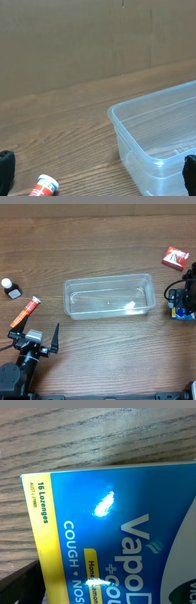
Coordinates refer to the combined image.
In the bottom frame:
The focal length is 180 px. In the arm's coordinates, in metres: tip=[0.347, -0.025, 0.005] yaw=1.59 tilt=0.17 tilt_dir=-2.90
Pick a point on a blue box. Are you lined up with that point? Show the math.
Blue box: pixel (123, 523)
Where the gripper would land: (121, 570)
Error right in the picture ≈ 0.002 m
Error up in the picture ≈ 0.035 m
Picture right, in the arm's axes = (cos(yaw), sin(yaw)) = (cos(1.59), sin(1.59)) = (-0.019, 1.000)
Picture up, in the arm's axes = (-sin(yaw), cos(yaw)) = (-1.000, -0.019)
Move = error right × picture right + error up × picture up = 0.002 × (-0.019, 1.000) + 0.035 × (-1.000, -0.019) = (-0.035, 0.001) m
Goal = tip + move = (0.347, -0.025) + (-0.035, 0.001) = (0.312, -0.024) m
Length of the move = √((-0.035)² + 0.001²) = 0.035 m
Lined up (within 0.02 m)? 0.035 ≥ 0.02, so no
